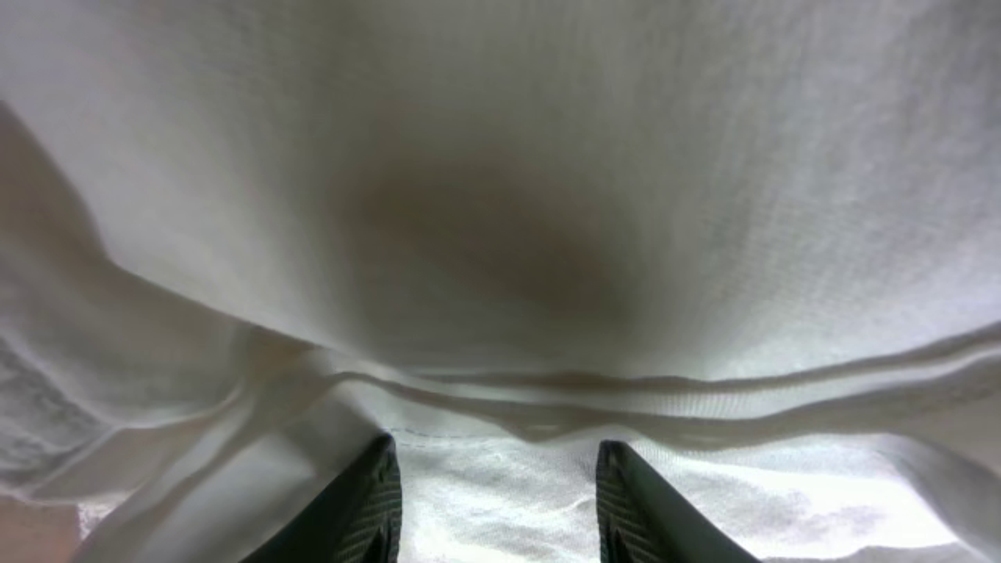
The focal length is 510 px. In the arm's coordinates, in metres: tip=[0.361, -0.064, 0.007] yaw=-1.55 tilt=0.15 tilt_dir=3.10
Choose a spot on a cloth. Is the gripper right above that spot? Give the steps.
Cloth: at (606, 218)
Spot straight below the gripper: (499, 428)
Error right in the picture ≈ 0.017 m
Error up in the picture ≈ 0.045 m
Picture right, in the arm's axes = (cos(yaw), sin(yaw)) = (cos(-1.55), sin(-1.55)) = (0.021, -1.000)
Picture up, in the arm's axes = (-sin(yaw), cos(yaw)) = (1.000, 0.021)
Move = error right · picture right + error up · picture up = 0.017 · (0.021, -1.000) + 0.045 · (1.000, 0.021) = (0.045, -0.016) m
Target = tip + move = (0.361, -0.064) + (0.045, -0.016) = (0.406, -0.080) m
Distance to move = √(0.045² + (-0.016)²) = 0.048 m
Lined up (within 0.02 m)? 0.048 ≥ 0.02, so no
